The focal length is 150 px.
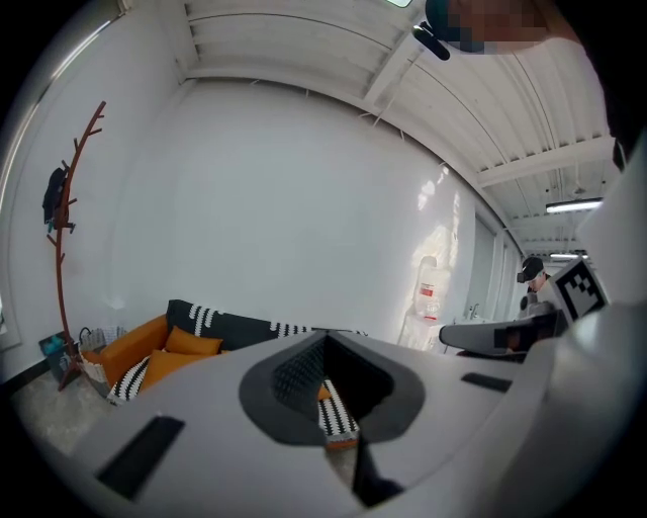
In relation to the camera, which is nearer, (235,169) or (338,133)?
(235,169)

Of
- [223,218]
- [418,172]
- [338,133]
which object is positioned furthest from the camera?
[418,172]

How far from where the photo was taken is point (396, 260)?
49.50 inches

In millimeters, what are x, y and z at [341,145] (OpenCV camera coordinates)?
(153, -965, 1111)

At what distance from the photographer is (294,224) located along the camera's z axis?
3.404 feet

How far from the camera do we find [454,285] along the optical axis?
4.896 ft

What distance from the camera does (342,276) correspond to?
1.131 metres

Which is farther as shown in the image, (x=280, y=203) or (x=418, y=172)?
(x=418, y=172)

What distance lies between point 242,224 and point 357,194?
89.3 cm

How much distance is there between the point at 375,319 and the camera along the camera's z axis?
121.4 centimetres

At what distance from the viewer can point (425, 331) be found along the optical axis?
1024 millimetres

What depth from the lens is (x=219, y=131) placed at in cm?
85.2

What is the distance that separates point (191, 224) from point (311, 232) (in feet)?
2.822

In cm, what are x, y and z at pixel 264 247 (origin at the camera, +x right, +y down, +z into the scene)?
(-39.7, -7.8, 98.9)

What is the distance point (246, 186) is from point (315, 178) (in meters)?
0.509

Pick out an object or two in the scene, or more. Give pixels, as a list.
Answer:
- sofa (152, 349)

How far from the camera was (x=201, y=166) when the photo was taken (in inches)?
33.09

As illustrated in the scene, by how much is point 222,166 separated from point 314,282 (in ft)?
3.584
